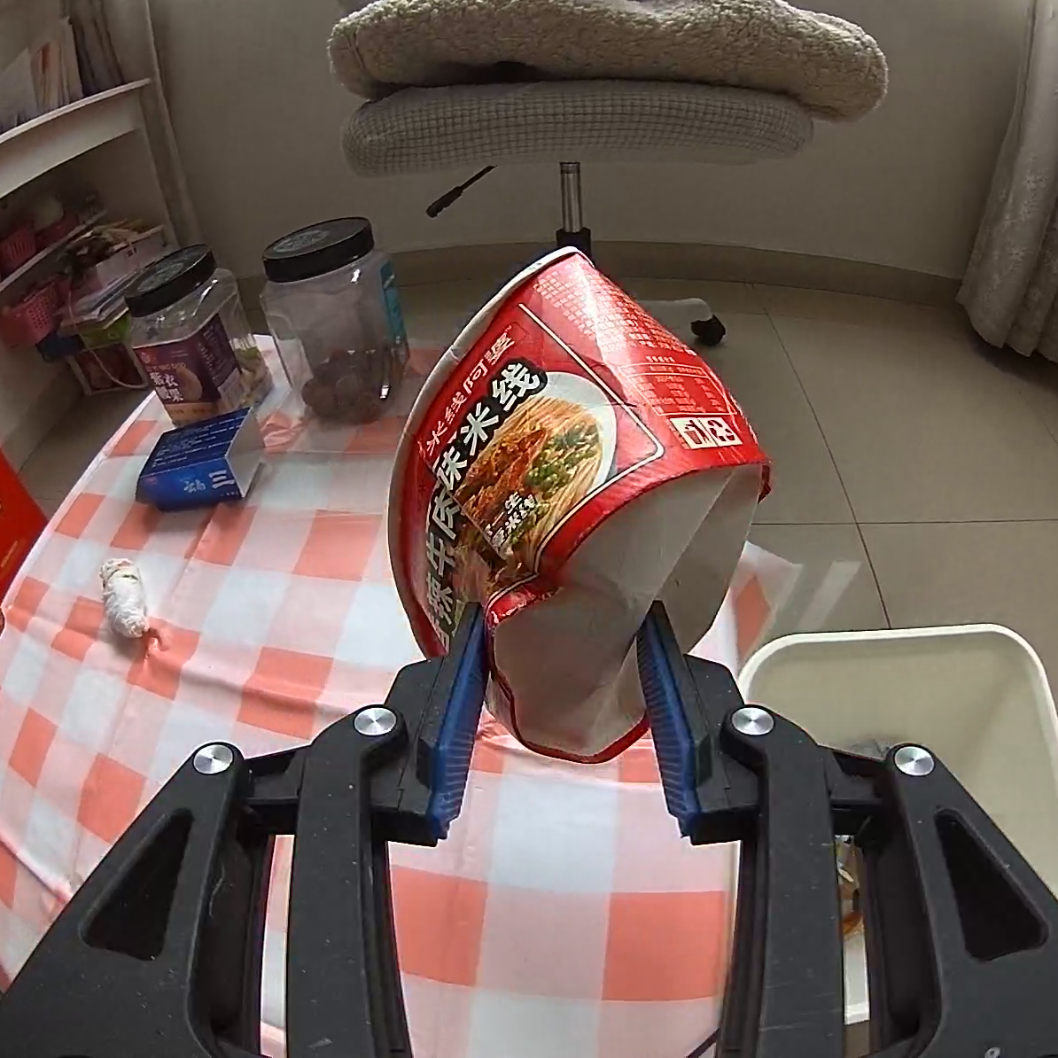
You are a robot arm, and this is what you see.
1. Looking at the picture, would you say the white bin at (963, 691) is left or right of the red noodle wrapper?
Right
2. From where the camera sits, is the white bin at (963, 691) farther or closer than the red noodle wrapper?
Farther
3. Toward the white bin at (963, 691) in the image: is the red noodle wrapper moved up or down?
Down
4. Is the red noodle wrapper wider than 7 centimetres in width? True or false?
True
